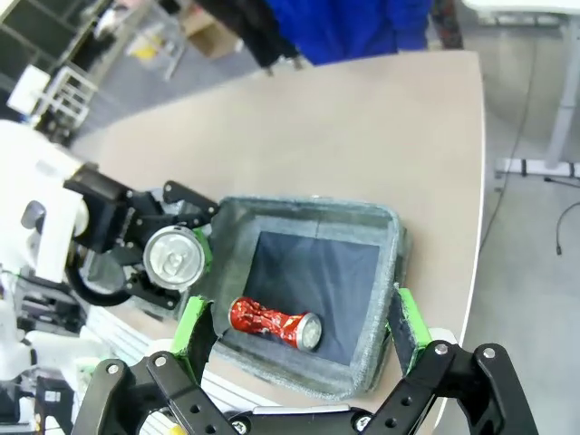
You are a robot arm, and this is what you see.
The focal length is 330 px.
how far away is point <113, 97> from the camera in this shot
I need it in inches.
148.5
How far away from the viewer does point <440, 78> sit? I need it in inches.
18.1
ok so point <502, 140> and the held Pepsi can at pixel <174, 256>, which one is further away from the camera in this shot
point <502, 140>
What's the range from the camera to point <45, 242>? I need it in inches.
8.1
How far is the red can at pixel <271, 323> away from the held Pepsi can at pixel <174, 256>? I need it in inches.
7.2
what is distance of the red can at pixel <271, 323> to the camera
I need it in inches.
16.5
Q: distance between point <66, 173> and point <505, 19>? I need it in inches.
81.7
